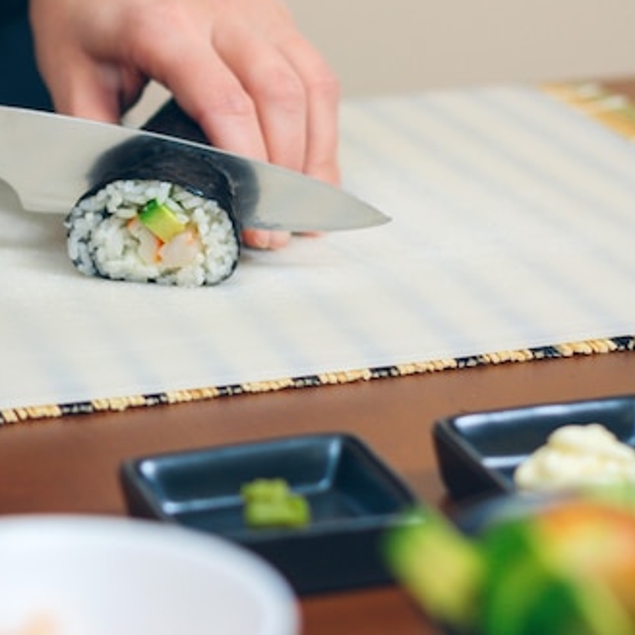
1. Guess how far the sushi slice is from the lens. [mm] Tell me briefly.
About 792 mm.
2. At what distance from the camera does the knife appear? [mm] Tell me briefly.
Roughly 808 mm.
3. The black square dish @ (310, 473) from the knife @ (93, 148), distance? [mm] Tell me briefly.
Around 203 mm.
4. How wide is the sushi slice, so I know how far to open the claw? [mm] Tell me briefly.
I'd put it at 52 mm.
